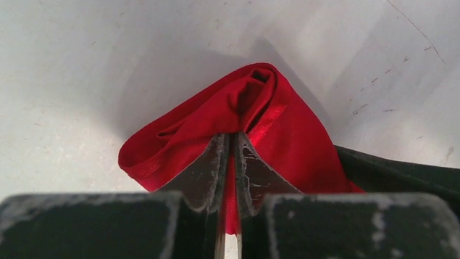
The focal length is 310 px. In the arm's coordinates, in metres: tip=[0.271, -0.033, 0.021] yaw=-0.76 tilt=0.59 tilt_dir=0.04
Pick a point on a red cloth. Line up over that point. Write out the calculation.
Red cloth: at (252, 103)
Where the gripper would land: (220, 123)
Gap right in the image ≈ 0.010 m
Gap up in the image ≈ 0.017 m
Image right, in the arm's axes = (cos(yaw), sin(yaw)) = (cos(-0.76), sin(-0.76)) = (0.725, -0.689)
Image up, in the arm's axes = (-sin(yaw), cos(yaw)) = (0.689, 0.725)
Move = gap right × image right + gap up × image up = 0.010 × (0.725, -0.689) + 0.017 × (0.689, 0.725) = (0.019, 0.005) m
New position = tip + move = (0.271, -0.033) + (0.019, 0.005) = (0.290, -0.028) m
Distance to move = √(0.019² + 0.005²) = 0.01965 m
Lined up already (within 0.02 m)? 0.01965 < 0.02, so yes
